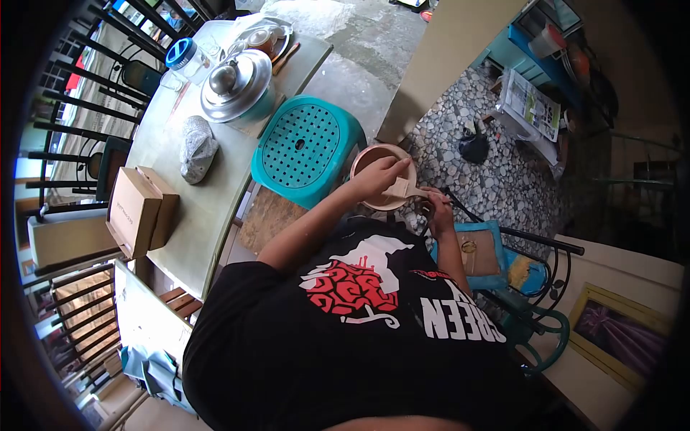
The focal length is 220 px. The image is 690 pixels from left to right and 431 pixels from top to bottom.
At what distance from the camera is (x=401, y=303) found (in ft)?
0.737

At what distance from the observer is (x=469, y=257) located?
94.0 cm

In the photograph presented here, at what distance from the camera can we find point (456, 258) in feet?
1.559

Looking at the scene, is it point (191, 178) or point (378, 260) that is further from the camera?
point (191, 178)

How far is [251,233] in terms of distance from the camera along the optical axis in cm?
112.6

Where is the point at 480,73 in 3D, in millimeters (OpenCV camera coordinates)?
(1184, -1274, 1509)

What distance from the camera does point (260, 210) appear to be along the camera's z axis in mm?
1118

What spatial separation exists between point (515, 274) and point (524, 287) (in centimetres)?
8.5

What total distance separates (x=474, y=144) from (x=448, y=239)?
1.327m

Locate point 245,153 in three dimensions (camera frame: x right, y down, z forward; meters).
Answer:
(-0.375, -0.196, 0.683)

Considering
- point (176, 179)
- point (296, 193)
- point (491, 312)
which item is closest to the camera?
point (296, 193)

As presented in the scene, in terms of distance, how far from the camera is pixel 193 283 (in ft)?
2.340

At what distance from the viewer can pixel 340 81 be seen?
4.861ft

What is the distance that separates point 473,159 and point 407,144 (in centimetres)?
56.2

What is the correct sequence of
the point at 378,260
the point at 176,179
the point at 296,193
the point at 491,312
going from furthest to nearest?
the point at 491,312 → the point at 176,179 → the point at 296,193 → the point at 378,260

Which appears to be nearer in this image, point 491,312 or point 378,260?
point 378,260

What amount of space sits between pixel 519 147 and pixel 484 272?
144.9 centimetres

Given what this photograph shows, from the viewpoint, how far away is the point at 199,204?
2.276 feet

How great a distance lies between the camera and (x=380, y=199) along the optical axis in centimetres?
56.3

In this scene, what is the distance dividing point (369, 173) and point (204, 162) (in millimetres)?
597

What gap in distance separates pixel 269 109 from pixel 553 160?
196.5 cm

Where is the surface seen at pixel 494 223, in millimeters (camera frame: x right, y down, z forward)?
(751, 73, 1004)
